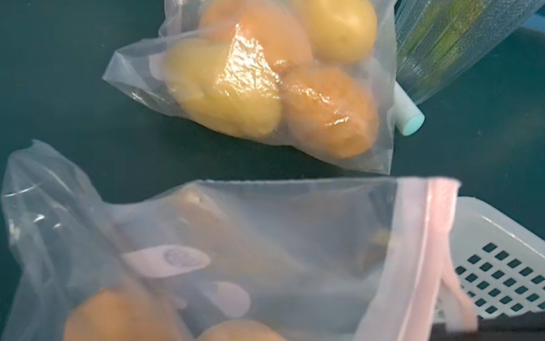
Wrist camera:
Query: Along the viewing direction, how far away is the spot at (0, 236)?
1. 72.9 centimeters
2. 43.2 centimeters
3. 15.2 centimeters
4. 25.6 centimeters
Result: 4
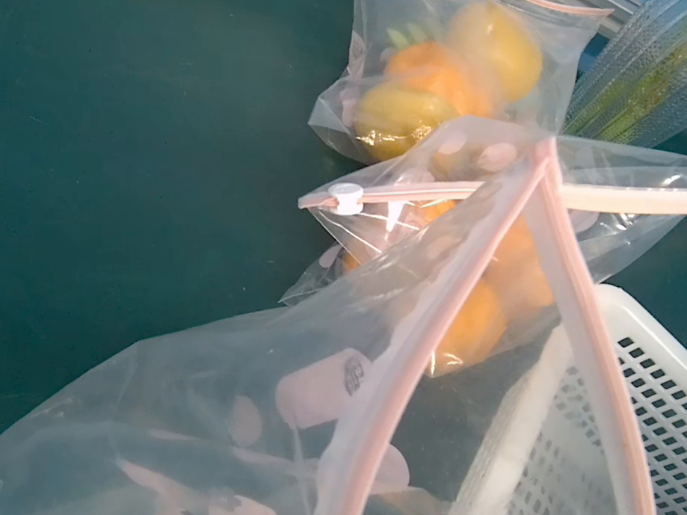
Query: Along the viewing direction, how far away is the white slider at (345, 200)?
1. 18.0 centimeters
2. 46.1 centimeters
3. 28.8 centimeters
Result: 3
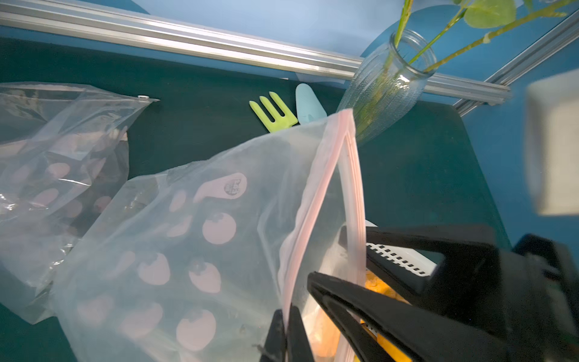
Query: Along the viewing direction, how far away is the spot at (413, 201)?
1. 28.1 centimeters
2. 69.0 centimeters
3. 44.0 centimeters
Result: 3
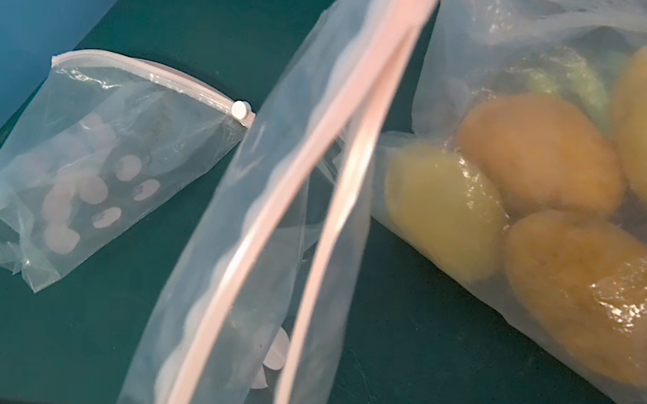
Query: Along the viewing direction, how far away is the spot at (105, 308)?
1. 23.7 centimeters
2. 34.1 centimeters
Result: 2
